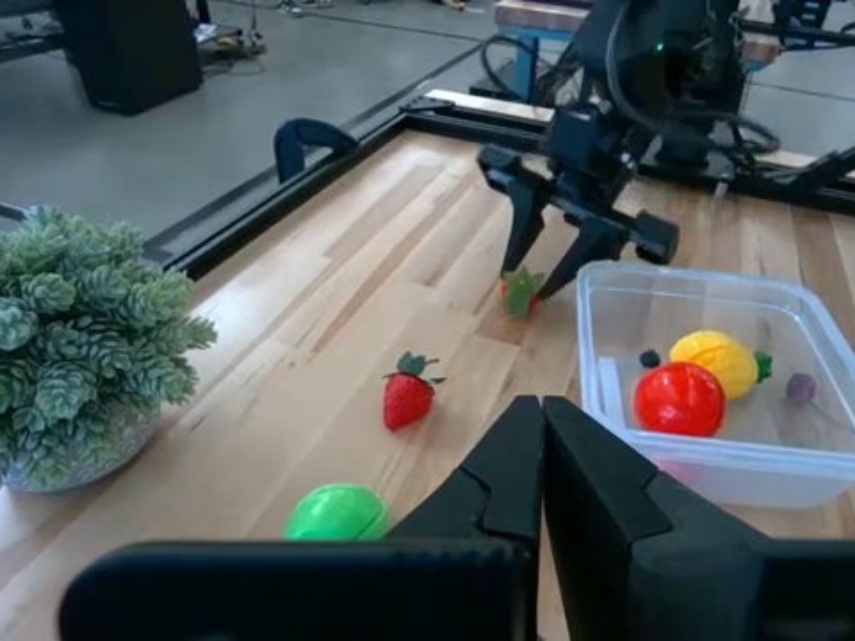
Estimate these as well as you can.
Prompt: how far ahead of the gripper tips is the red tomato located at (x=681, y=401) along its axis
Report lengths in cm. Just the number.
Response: 21.7

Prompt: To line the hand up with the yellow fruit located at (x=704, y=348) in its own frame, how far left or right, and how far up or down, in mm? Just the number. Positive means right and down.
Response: [+128, +92]

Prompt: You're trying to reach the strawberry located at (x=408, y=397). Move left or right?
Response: left

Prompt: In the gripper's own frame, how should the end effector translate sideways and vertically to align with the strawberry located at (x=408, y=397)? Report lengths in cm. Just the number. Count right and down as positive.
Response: [-6.7, +11.2]

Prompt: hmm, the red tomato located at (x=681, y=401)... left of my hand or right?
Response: right

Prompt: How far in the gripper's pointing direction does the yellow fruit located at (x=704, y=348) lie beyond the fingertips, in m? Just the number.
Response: 0.265

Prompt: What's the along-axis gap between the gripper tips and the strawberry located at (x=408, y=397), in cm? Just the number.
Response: 23.1

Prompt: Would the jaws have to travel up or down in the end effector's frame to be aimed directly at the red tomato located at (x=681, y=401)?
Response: down

